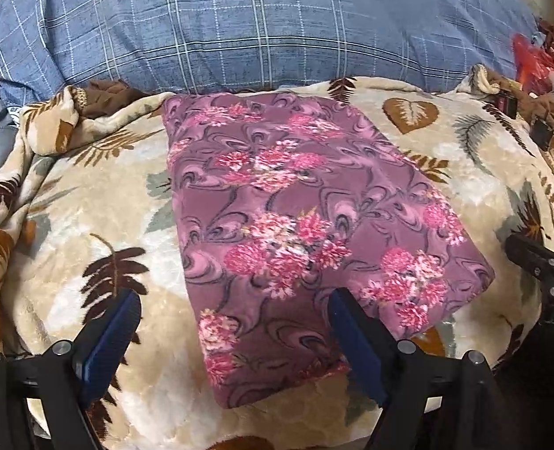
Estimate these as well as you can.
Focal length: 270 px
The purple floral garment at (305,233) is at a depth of 17cm.
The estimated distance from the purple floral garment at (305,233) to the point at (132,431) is 17cm.
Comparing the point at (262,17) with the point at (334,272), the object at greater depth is the point at (262,17).
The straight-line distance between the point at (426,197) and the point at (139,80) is 47cm.
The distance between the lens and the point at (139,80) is 38cm.
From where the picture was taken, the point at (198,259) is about 15cm away.
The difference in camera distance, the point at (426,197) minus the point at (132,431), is 8cm.
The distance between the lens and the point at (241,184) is 18cm.
